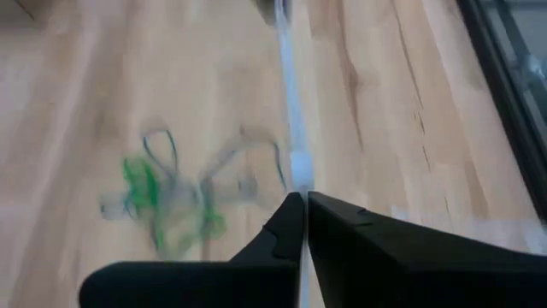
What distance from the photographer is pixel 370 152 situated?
1.043 feet

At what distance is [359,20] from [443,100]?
0.162 meters

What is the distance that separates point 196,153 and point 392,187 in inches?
8.68

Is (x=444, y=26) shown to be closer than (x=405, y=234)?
No

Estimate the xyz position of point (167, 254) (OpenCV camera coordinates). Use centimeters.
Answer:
(-10.4, 9.6, 26.9)

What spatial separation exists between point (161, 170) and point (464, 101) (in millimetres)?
377

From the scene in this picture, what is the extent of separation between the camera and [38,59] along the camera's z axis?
0.353 meters

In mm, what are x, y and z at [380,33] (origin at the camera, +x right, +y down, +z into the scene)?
(149, -172, 388)

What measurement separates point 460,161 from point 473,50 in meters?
0.178

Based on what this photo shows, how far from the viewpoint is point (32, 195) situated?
28.7cm

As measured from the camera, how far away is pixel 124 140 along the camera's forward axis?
314mm

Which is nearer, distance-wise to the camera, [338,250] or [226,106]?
[338,250]

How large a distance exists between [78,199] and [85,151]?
56mm

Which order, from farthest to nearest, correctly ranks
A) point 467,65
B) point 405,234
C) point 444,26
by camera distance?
point 444,26, point 467,65, point 405,234

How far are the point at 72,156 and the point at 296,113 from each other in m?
0.257

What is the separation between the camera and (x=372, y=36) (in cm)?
38.5

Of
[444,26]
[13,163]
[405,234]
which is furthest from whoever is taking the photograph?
[444,26]

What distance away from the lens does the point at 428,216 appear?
0.292 metres

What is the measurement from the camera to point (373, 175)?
1.007 ft

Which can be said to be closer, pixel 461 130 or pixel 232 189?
pixel 232 189

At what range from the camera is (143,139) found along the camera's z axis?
315 millimetres

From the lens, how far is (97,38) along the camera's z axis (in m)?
0.369

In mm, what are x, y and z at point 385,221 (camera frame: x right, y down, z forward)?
(25, 15, 64)
